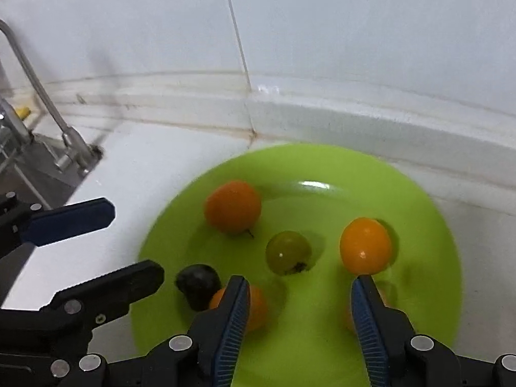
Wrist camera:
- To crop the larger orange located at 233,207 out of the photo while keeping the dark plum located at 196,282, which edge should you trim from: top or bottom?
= top
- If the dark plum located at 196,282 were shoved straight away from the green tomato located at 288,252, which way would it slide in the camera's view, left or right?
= left
